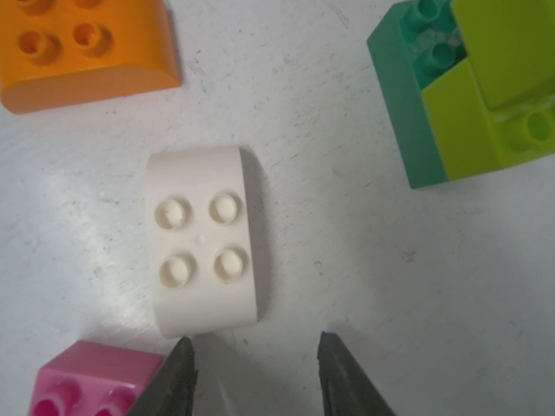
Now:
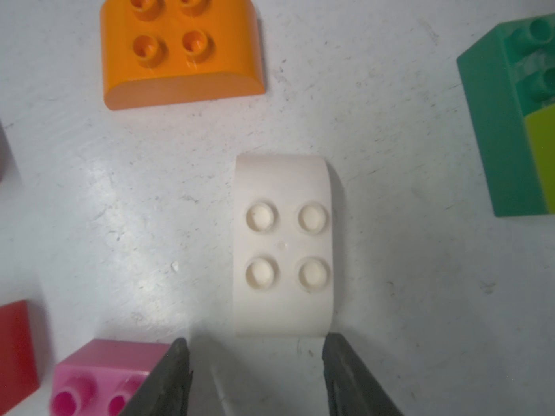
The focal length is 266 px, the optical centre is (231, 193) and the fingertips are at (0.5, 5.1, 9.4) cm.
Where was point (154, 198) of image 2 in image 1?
[70, 204]
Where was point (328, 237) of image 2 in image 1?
[244, 225]
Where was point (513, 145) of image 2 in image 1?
[416, 119]
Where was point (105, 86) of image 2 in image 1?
out of view
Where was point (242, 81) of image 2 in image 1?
[151, 74]
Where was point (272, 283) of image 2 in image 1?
[189, 279]
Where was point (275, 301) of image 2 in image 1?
[194, 296]
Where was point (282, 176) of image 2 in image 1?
[193, 170]
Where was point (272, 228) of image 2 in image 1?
[185, 224]
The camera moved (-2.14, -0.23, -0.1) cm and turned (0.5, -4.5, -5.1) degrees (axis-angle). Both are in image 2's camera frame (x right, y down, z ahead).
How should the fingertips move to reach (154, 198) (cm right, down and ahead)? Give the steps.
Same point in image 1: (70, 204)
Lens distortion: small
Corrected for the turn = (70, 204) rotated by (-0.5, 4.5, 5.1) degrees = (97, 193)
Disparity in x = 97 - 154 = -57 px
Pixels from centre = 97 - 231 = -134 px
Depth = (focal length · move right - pixels from centre · move ahead) / disparity = (266 · (-2.14) - (-134) · (-0.1)) / (-57) = (-569.24 - 13.4) / (-57) = -582.64 / (-57) = 10.2 cm
Right of the camera = (x - centre x) · depth / focal length = (154 - 231) · 10.2 / 266 = -3.0 cm
Down from the camera = (y - centre y) · depth / focal length = (198 - 193) · 10.2 / 266 = 0.2 cm
From the fingertips = (right, down, depth) - fingertips = (-3.0, 0.2, 10.2) - (0.5, 5.1, 9.4) = (-3.5, -4.9, 0.8) cm
Would closing now pinch that exact spot? no
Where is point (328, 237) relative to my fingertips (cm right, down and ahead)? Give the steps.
Same point in image 1: (244, 225)
Lens distortion: small
Corrected for the turn = (244, 225) rotated by (-0.5, 4.5, 5.1) degrees = (262, 230)
Disparity in x = 262 - 328 = -66 px
Pixels from centre = 262 - 231 = 31 px
Depth = (focal length · move right - pixels from centre · move ahead) / disparity = (266 · (-2.14) - 31 · (-0.1)) / (-66) = (-569.24 - (-3.1)) / (-66) = -566.14 / (-66) = 8.6 cm
Right of the camera = (x - centre x) · depth / focal length = (328 - 231) · 8.6 / 266 = 3.1 cm
Down from the camera = (y - centre y) · depth / focal length = (237 - 193) · 8.6 / 266 = 1.4 cm
From the fingertips = (right, down, depth) - fingertips = (3.1, 1.4, 8.6) - (0.5, 5.1, 9.4) = (2.6, -3.7, -0.8) cm
Would closing now pinch that exact spot? no
